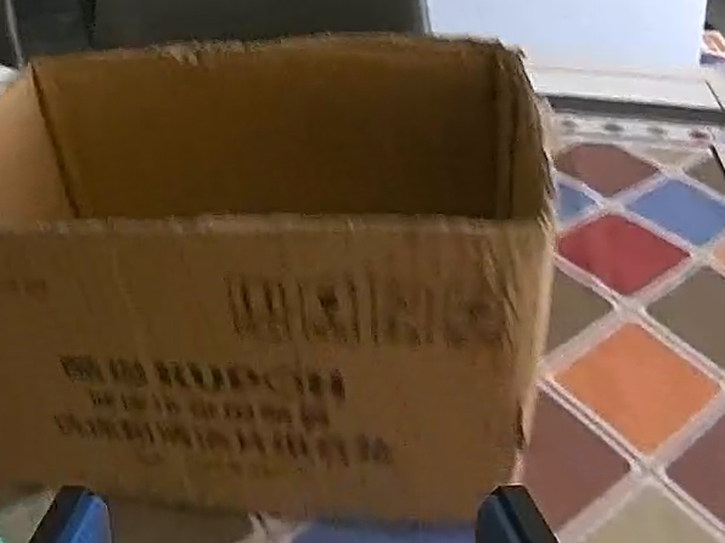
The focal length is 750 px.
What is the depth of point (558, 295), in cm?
39.5
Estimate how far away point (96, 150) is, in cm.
36.7
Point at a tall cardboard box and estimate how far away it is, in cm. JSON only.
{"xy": [217, 275], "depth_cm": 21.7}
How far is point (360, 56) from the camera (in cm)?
31.2
